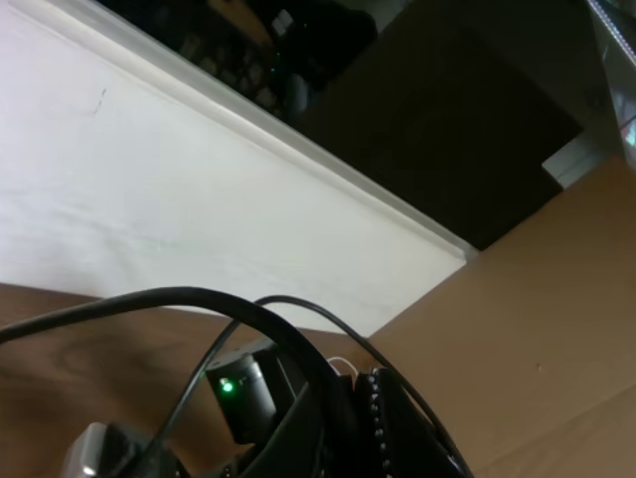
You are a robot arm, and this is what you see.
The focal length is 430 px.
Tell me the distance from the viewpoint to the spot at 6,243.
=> 554 mm or so.
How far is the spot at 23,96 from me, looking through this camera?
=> Its depth is about 433 mm.
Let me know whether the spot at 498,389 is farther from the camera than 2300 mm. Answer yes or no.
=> no
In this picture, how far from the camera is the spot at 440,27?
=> Depth: 1055 mm.
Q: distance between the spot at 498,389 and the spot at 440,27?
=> About 880 mm apart.
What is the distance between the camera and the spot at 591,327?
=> Approximately 859 mm.
